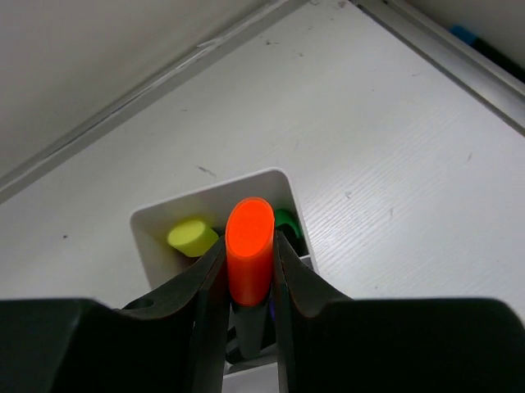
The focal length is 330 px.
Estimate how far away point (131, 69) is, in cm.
39.7
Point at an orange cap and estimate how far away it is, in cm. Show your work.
Position in the image: (250, 221)
Edges: (246, 305), (251, 197)
Apparent size = √((251 - 246)² + (305 - 197)²) = 108 px
Actual size ≈ 4.3 cm
Depth = focal length · actual size / apparent size = 330 · 4.3 / 108 = 13.1 cm
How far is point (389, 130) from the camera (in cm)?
32.3
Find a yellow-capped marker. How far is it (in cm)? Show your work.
Position in the image: (190, 237)
Edges: (179, 250), (205, 224)
Apparent size = √((205 - 179)² + (250 - 224)²) = 37 px
Actual size ≈ 2.3 cm
Depth = focal length · actual size / apparent size = 330 · 2.3 / 37 = 20.5 cm
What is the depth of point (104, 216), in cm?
34.1
